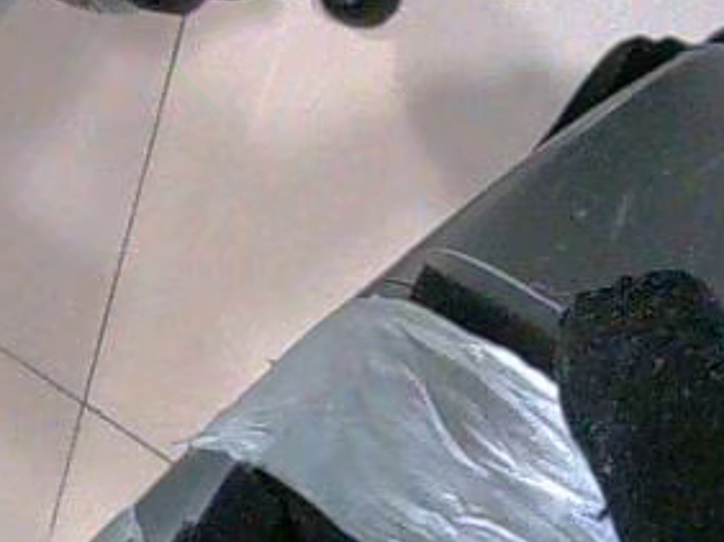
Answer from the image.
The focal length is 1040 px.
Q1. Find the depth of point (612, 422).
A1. 10.0 centimeters.

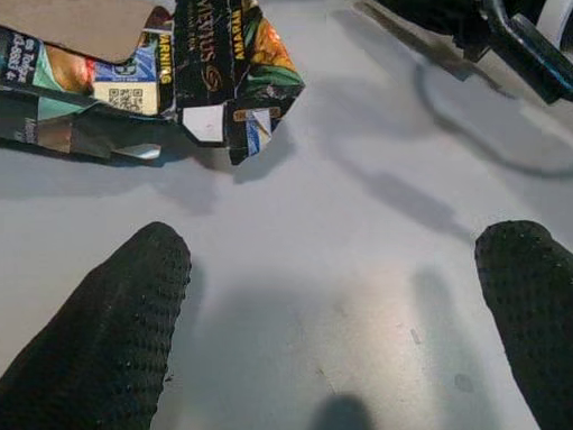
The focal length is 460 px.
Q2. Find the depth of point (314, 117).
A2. 19.0 centimeters.

